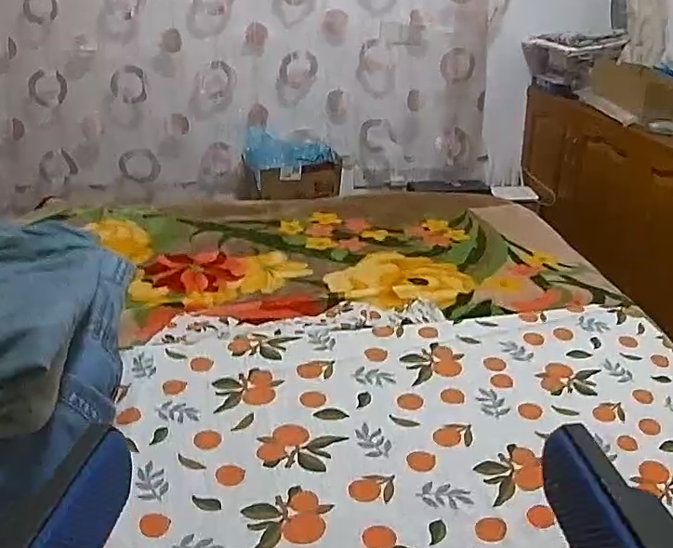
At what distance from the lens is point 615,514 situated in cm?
8.2

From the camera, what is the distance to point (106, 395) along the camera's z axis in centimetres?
35.3

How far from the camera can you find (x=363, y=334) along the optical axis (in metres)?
0.531

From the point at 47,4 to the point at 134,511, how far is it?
6.875ft

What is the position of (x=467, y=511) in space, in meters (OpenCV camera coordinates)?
(0.086, 0.155, 0.348)

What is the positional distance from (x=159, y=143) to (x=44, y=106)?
496 mm

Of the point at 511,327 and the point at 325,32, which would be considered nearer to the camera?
the point at 511,327

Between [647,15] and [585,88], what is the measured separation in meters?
0.424

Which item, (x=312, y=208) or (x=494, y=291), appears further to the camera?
(x=312, y=208)

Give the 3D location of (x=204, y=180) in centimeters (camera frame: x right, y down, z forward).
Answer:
(-51.5, -36.9, 220.3)

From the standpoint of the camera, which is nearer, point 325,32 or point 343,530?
point 343,530

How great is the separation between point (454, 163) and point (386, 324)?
1914 millimetres

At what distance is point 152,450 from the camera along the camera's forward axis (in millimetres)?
391

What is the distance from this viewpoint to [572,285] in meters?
1.200

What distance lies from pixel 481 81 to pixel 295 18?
0.788 m

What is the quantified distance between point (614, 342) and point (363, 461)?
0.947 feet

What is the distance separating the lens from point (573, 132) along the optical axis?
203.8 cm

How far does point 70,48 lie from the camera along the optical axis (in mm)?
1892

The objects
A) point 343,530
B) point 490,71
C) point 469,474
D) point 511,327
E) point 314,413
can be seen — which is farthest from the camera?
point 490,71

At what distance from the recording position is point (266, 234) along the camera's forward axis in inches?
54.29

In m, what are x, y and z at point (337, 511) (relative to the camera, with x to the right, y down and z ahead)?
(0.001, 0.153, 0.350)

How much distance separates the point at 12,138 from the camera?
6.528 ft

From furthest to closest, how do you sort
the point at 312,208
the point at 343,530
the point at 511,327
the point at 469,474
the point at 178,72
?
the point at 178,72
the point at 312,208
the point at 511,327
the point at 469,474
the point at 343,530
